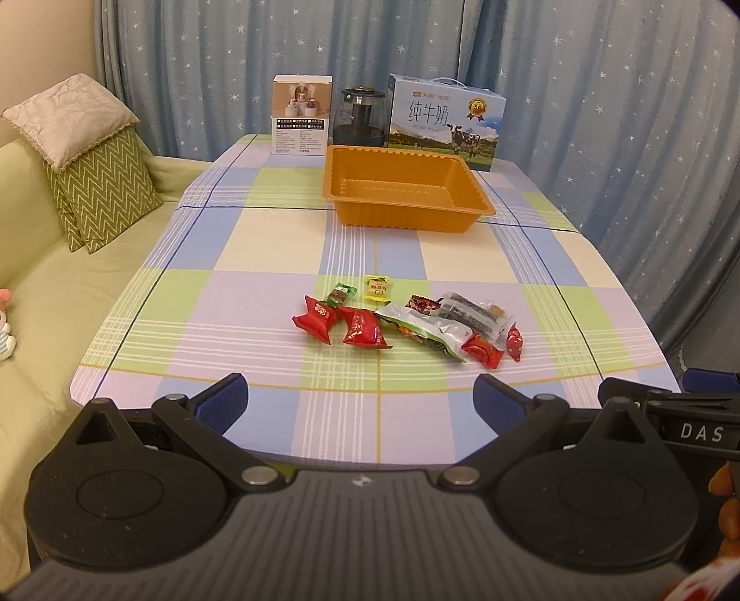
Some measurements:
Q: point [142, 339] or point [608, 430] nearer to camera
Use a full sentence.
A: Of point [142, 339] and point [608, 430], the one in front from the camera's view is point [608, 430].
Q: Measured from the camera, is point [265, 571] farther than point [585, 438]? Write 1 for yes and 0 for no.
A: 0
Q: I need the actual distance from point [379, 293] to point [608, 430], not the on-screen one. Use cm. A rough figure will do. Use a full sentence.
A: The 3D distance between point [379, 293] and point [608, 430] comes to 36 cm.
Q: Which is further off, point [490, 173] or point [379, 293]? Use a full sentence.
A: Comparing how far point [490, 173] and point [379, 293] are from the camera, the farther is point [490, 173].
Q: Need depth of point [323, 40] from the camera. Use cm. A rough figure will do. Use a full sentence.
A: The camera sees point [323, 40] at a depth of 86 cm.
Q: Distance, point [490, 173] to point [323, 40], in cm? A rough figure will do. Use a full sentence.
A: Point [323, 40] lies at a distance from point [490, 173] of about 66 cm.
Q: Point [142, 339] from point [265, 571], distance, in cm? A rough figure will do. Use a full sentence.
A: The segment joining point [142, 339] and point [265, 571] has a length of 39 cm.
